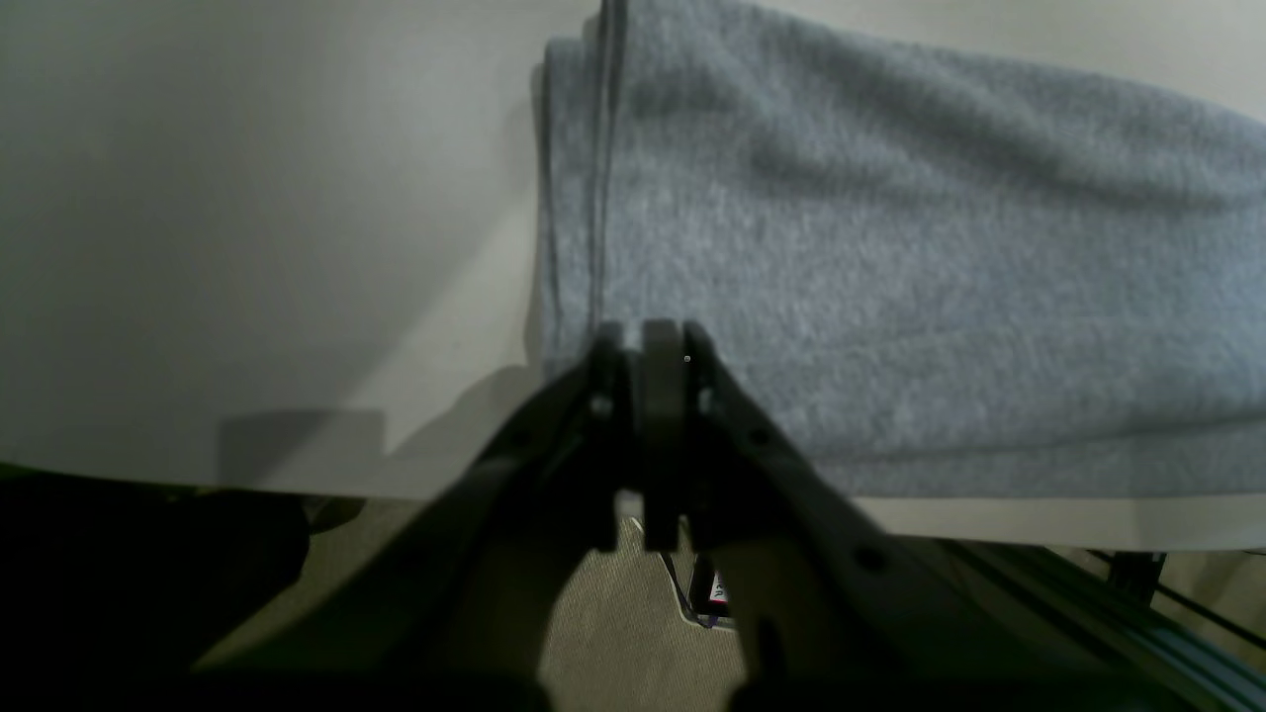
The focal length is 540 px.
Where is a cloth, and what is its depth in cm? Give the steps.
Pixel: (947, 228)
Edges: (900, 496), (909, 44)
Span in the image = sqrt((909 - 900)**2 + (496 - 44)**2) = 452 px
Actual span ~ 14.8 cm
Depth = focal length * actual span / span in the image = 540 * 14.8 / 452 = 17.7 cm
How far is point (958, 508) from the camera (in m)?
0.195
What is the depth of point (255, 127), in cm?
15.7
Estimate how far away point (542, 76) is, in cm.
16.1
